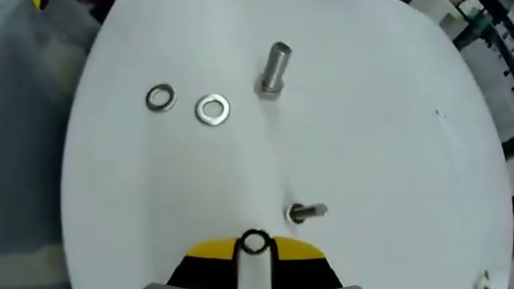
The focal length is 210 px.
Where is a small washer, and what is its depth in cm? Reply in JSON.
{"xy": [209, 121], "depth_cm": 20.8}
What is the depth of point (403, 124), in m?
0.248
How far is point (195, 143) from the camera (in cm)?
19.9
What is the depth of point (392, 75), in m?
0.284
